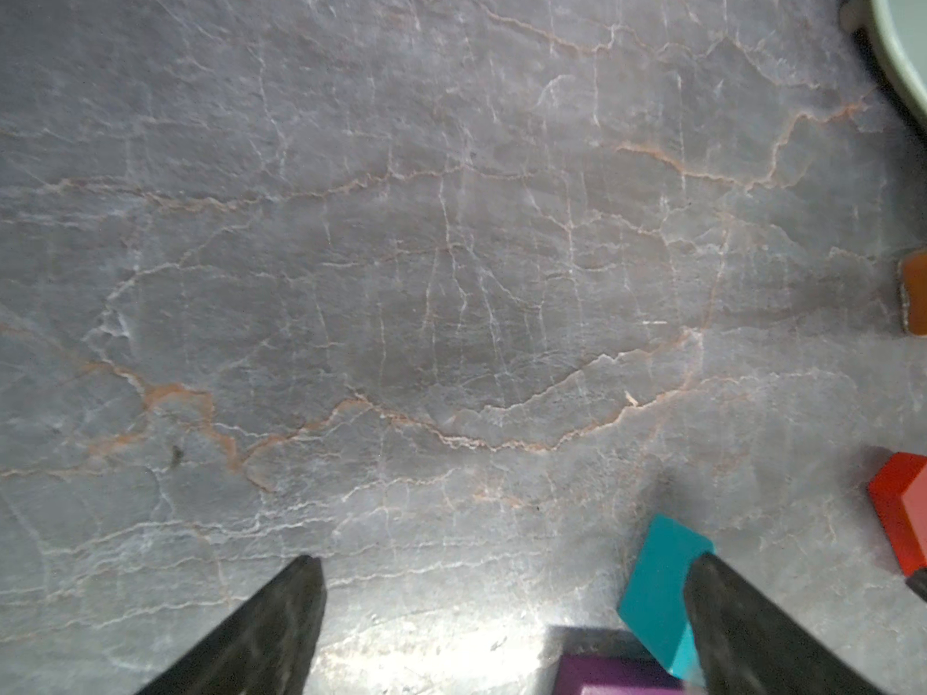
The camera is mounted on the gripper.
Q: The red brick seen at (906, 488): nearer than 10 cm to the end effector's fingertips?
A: No.
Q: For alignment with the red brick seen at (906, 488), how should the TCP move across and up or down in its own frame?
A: Right: 19.6 cm, then down: 5.2 cm.
